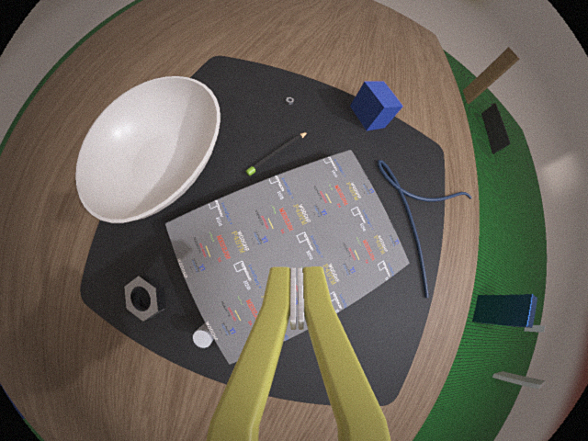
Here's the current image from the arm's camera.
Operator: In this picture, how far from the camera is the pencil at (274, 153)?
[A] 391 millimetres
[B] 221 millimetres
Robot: [B] 221 millimetres
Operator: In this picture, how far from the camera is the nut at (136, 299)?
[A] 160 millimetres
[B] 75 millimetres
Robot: [A] 160 millimetres
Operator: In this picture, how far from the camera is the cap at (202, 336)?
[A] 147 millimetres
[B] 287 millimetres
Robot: [A] 147 millimetres
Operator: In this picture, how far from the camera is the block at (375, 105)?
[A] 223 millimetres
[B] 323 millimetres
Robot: [A] 223 millimetres
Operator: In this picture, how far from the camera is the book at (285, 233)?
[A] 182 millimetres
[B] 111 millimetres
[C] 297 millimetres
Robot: [A] 182 millimetres
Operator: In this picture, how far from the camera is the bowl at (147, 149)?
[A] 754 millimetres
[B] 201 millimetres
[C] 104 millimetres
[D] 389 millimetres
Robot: [B] 201 millimetres
